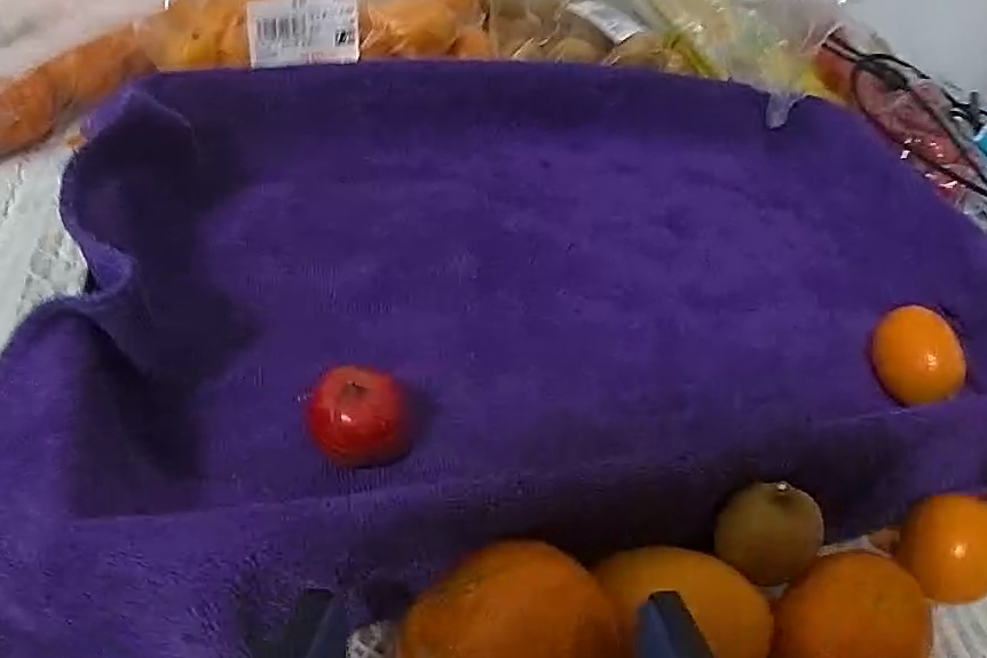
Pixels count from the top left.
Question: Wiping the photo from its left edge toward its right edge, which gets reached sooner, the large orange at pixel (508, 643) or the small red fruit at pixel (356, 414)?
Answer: the small red fruit

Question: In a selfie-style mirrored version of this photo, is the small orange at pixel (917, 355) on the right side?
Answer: no

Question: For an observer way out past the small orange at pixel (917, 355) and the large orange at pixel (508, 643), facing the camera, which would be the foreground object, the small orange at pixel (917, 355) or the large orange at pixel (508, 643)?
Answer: the small orange

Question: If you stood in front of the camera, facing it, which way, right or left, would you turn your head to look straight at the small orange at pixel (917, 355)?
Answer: left

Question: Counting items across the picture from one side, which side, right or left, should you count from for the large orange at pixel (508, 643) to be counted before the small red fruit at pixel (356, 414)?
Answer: right

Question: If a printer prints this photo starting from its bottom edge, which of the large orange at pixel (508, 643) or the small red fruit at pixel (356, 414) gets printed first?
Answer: the large orange

